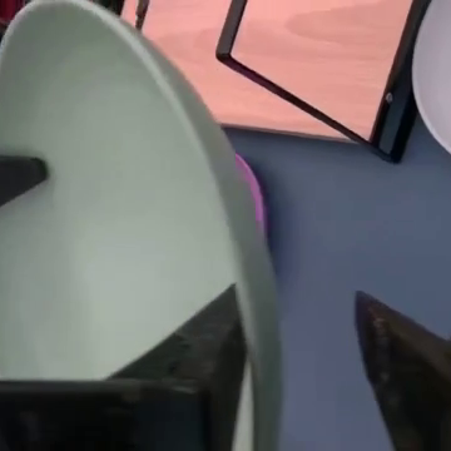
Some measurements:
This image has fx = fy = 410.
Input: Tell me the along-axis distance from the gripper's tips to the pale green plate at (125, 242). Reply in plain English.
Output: To be level with the pale green plate at (125, 242), the gripper must still advance 5.9 centimetres.
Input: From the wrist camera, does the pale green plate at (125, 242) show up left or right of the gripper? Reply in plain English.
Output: Relative to the gripper, the pale green plate at (125, 242) is on the left.
